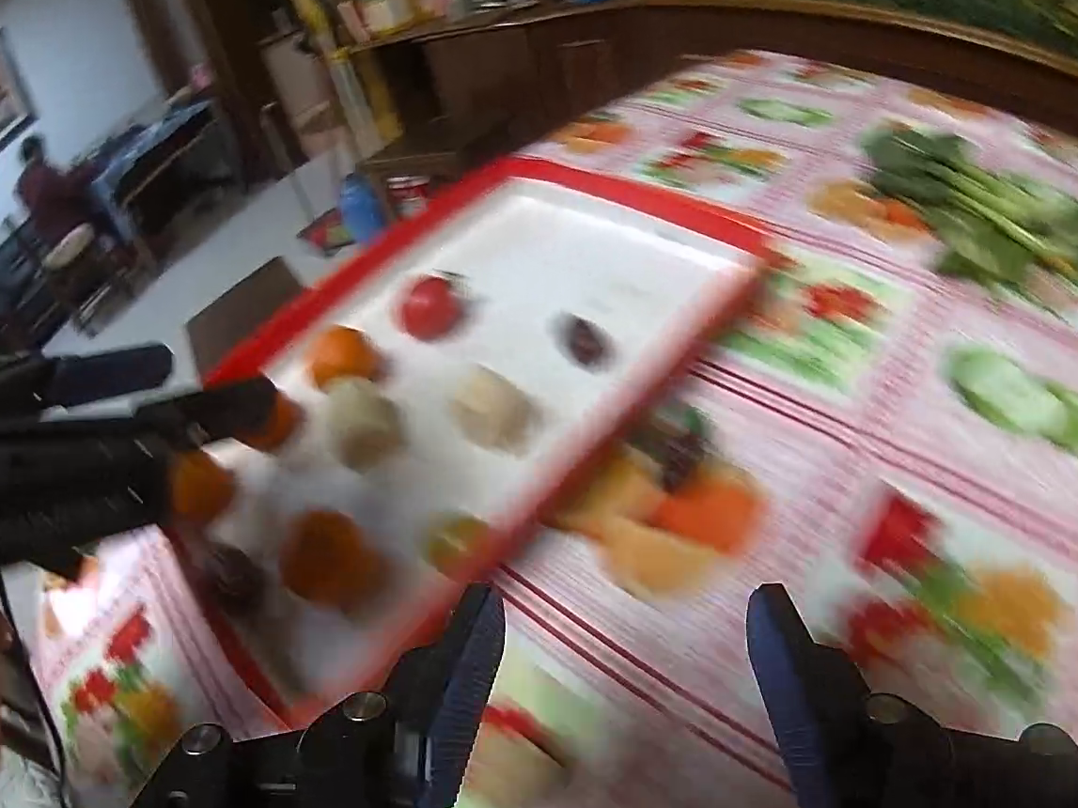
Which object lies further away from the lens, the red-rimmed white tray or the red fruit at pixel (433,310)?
the red-rimmed white tray
